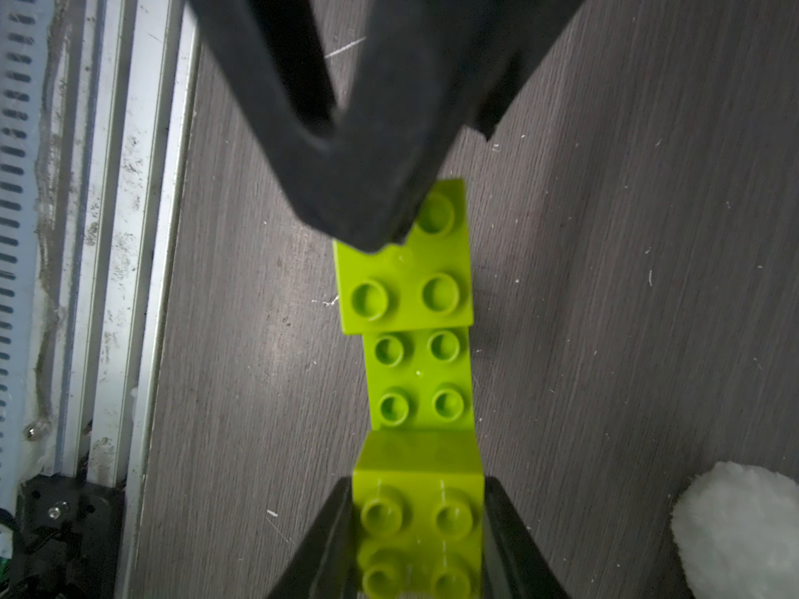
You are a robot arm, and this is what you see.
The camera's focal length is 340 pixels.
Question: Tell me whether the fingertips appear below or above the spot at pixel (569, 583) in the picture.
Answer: Above.

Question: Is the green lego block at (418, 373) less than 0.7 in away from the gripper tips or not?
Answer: No.

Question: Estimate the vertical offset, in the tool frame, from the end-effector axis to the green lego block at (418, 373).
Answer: 1.1 in up.

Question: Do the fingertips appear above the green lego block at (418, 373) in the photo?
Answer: No.

